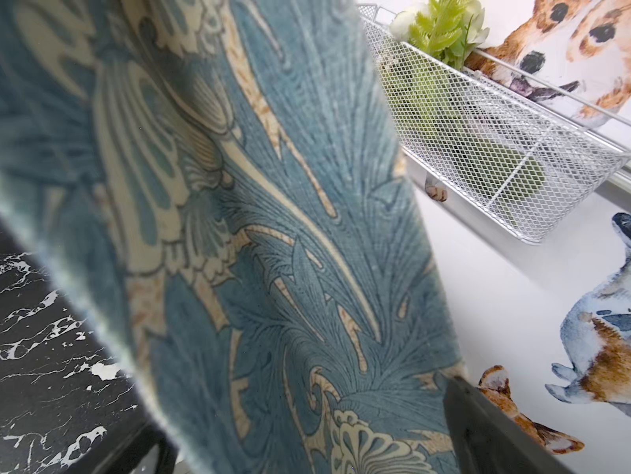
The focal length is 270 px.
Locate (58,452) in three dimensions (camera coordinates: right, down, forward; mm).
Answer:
(-296, 232, 304)

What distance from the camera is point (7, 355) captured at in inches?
13.84

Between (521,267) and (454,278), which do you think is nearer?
(521,267)

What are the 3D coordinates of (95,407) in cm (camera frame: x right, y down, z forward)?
(-28.4, 20.5, 34.0)

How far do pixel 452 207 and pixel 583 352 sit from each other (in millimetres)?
265

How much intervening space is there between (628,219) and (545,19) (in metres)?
0.248

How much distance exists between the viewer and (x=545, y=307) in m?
0.398

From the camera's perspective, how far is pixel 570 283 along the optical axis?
0.370 m

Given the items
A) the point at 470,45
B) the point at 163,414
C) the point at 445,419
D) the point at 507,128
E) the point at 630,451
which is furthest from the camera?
the point at 630,451

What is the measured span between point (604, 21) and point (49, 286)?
0.816 metres

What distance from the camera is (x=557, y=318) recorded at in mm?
390

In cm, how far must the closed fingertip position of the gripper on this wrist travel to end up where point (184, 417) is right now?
4.4

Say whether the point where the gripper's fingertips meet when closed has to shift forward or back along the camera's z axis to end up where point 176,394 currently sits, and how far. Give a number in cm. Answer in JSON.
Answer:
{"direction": "back", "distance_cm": 2.5}

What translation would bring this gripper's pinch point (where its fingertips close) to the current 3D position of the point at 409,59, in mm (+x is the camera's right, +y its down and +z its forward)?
(117, -260, 240)

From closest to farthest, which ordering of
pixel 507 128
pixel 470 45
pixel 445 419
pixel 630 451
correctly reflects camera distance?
1. pixel 445 419
2. pixel 507 128
3. pixel 470 45
4. pixel 630 451

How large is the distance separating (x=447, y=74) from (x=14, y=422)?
0.635 m

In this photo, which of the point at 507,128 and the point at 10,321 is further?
the point at 10,321

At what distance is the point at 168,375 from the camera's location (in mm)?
69

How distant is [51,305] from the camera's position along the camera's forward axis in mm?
408

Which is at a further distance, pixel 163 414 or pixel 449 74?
pixel 449 74

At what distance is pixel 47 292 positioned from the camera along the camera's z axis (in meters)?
0.419

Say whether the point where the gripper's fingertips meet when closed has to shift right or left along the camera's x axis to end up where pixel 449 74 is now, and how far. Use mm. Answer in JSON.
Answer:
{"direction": "right", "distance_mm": 154}

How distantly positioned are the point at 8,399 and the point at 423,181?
2.184ft

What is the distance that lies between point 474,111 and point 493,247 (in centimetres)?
22.1

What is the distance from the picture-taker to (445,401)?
0.306 feet

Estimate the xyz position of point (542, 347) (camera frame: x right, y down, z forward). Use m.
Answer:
(0.358, 0.162, 0.411)

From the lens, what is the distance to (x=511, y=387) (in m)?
0.459
